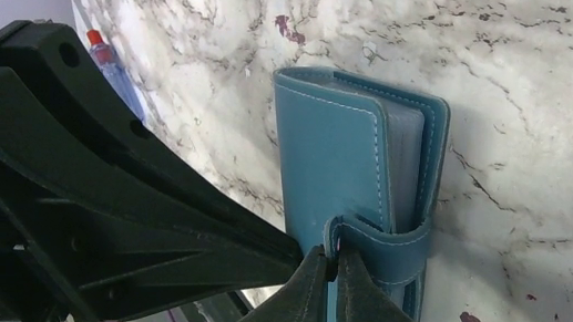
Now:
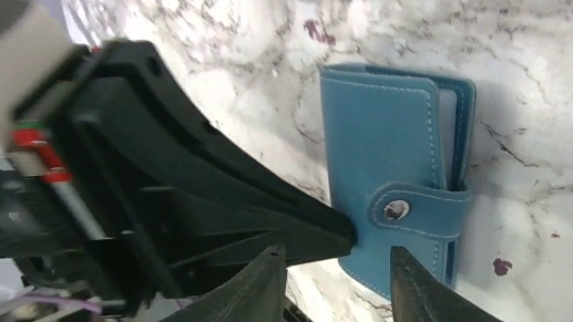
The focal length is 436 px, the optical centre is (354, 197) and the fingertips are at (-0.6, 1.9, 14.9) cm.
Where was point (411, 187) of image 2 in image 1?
[354, 221]
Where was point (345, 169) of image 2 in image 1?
[296, 190]
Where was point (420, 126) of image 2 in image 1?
[366, 153]
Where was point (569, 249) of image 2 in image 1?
[546, 316]
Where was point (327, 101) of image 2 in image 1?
[279, 110]
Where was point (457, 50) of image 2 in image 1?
[430, 61]
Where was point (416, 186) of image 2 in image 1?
[359, 221]
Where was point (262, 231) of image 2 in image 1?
[192, 252]
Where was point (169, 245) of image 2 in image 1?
[77, 263]
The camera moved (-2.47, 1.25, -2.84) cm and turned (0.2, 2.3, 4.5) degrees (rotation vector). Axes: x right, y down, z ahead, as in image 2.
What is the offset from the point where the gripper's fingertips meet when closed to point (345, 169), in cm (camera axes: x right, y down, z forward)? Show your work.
Same point in image 1: (296, 190)
Lens distortion: small
Without the rotation = (296, 190) rotated by (-0.2, -2.3, -4.5) degrees = (278, 197)
Disparity in x = 278 - 345 = -67 px
Pixels from centre = 278 - 354 = -76 px
Depth = (focal length · move right - pixels from centre · move ahead) / disparity = (436 · (-2.47) - (-76) · (-2.84)) / (-67) = (-1076.92 - 215.84) / (-67) = -1292.76 / (-67) = 19.3 cm
Right of the camera = (x - centre x) · depth / focal length = (345 - 354) · 19.3 / 436 = -0.4 cm
Down from the camera = (y - centre y) · depth / focal length = (169 - 197) · 19.3 / 436 = -1.2 cm
From the fingertips = (right, down, depth) - fingertips = (-0.4, -1.2, 19.3) - (-0.6, 1.9, 14.9) = (0.2, -3.1, 4.4) cm
Between the fingers? no
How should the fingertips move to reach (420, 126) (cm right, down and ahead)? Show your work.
Same point in image 1: (366, 153)
Lens distortion: small
Without the rotation = (366, 153) rotated by (-0.2, -2.3, -4.5) degrees = (345, 154)
Disparity in x = 345 - 420 = -75 px
Pixels from centre = 345 - 354 = -9 px
Depth = (focal length · move right - pixels from centre · move ahead) / disparity = (436 · (-2.47) - (-9) · (-2.84)) / (-75) = (-1076.92 - 25.56) / (-75) = -1102.48 / (-75) = 14.7 cm
Right of the camera = (x - centre x) · depth / focal length = (420 - 354) · 14.7 / 436 = 2.2 cm
Down from the camera = (y - centre y) · depth / focal length = (126 - 197) · 14.7 / 436 = -2.4 cm
From the fingertips = (right, down, depth) - fingertips = (2.2, -2.4, 14.7) - (-0.6, 1.9, 14.9) = (2.8, -4.3, -0.2) cm
Between the fingers? no
